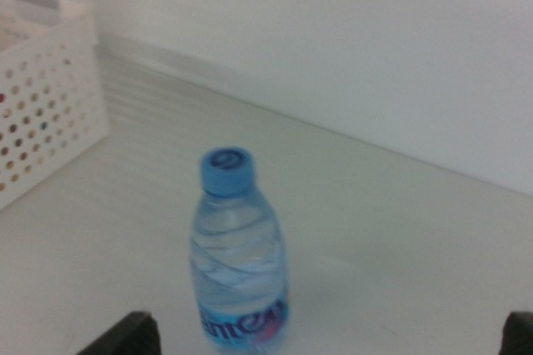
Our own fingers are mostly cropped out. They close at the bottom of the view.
1. How far are the gripper fingertips from the bottle?
9.1 inches
